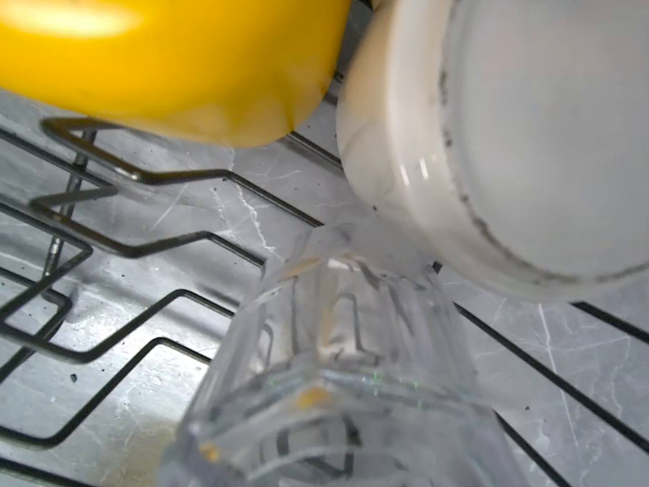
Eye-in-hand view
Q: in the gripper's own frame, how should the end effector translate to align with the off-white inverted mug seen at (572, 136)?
Right 4.0 cm, up 8.2 cm.
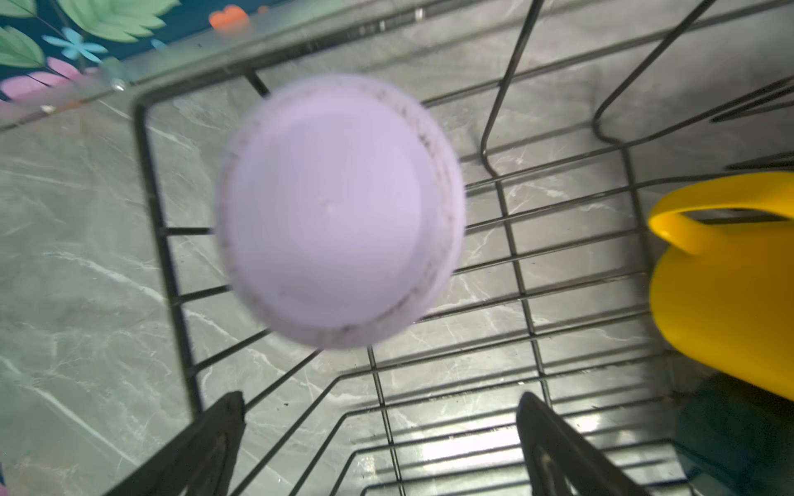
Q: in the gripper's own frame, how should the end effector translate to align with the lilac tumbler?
Left 0.9 cm, up 6.8 cm.
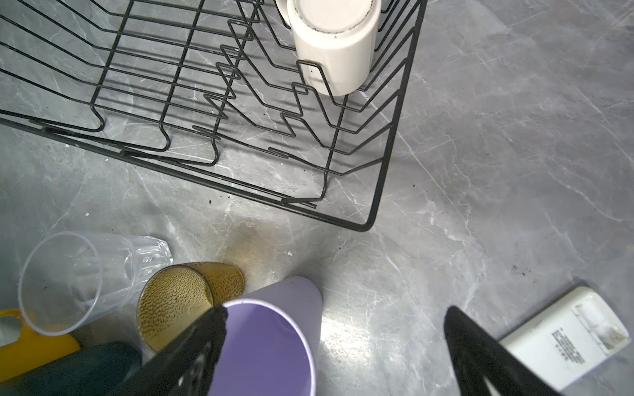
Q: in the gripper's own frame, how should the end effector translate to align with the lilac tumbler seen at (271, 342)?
Left 5.8 cm, down 13.8 cm.
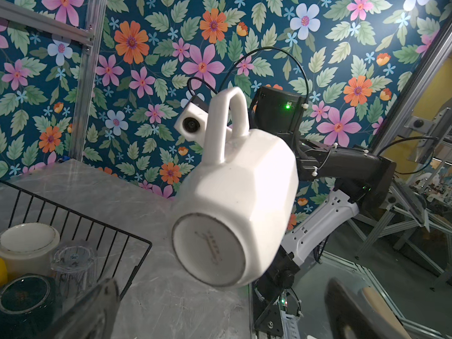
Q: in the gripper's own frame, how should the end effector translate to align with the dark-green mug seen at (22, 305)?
Left 22.9 cm, down 15.1 cm.
